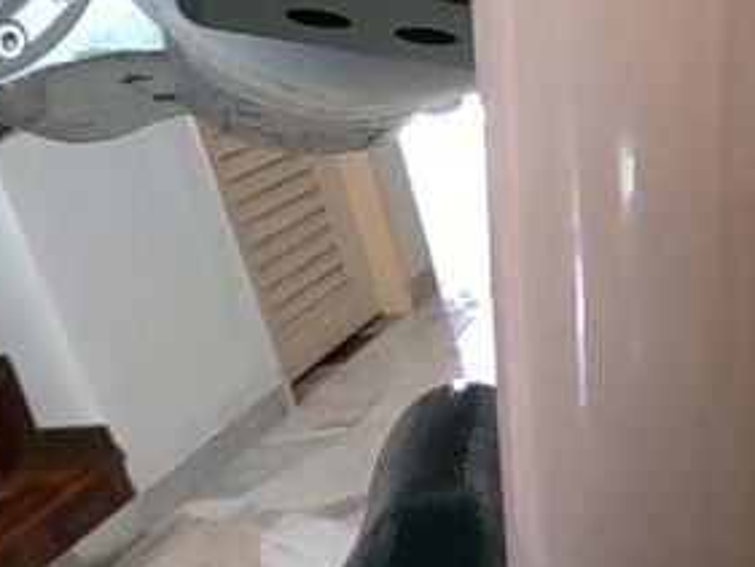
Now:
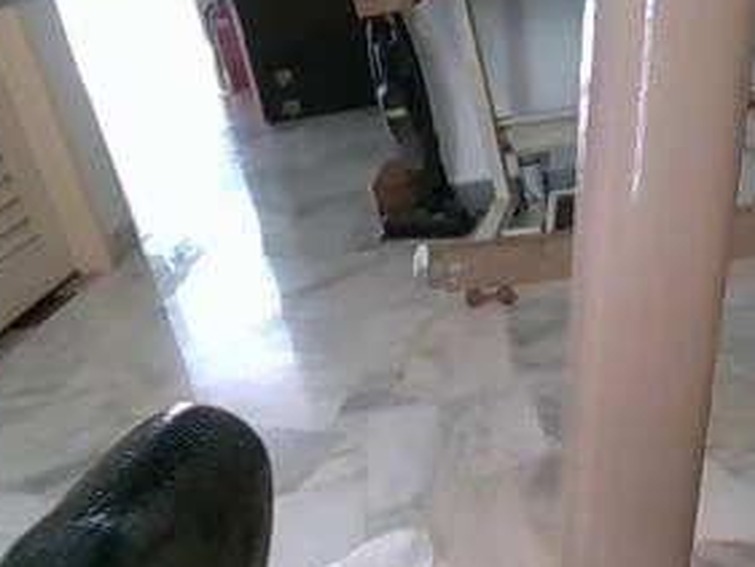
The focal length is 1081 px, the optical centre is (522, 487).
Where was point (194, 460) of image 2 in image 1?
on the gripper
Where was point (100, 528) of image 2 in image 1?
on the gripper
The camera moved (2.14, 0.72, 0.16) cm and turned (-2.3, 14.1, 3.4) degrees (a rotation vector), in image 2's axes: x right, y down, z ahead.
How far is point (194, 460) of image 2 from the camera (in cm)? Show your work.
Match in image 1: it moves with the camera, so can't triangulate
Depth ≈ 8.5 cm
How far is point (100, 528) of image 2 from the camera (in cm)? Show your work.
Match in image 1: it moves with the camera, so can't triangulate
Depth ≈ 7.2 cm
